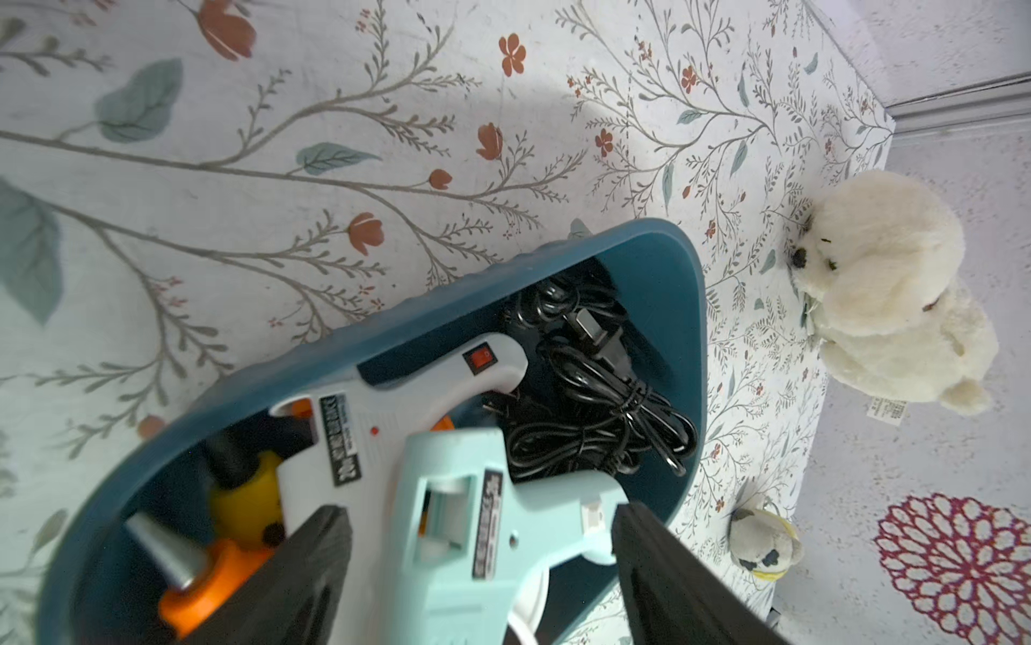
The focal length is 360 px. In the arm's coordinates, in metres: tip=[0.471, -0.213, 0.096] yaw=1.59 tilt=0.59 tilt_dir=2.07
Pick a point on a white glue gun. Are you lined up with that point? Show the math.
White glue gun: at (345, 473)
Going straight down, the gripper lands at: (468, 494)
Gap right in the picture: about -0.029 m
Gap up in the picture: about 0.001 m
Picture right, in the arm's axes = (cos(yaw), sin(yaw)) = (cos(1.59), sin(1.59)) = (-0.019, 1.000)
Picture up, in the arm's axes = (-sin(yaw), cos(yaw)) = (-1.000, -0.019)
Move = gap right * picture right + gap up * picture up = -0.029 * (-0.019, 1.000) + 0.001 * (-1.000, -0.019) = (0.000, -0.029) m
New position = tip + move = (0.471, -0.213) + (0.000, -0.029) = (0.471, -0.242) m
Length of the move = sqrt(0.000^2 + (-0.029)^2) = 0.029 m
Lined up (within 0.02 m)? 0.029 >= 0.02, so no
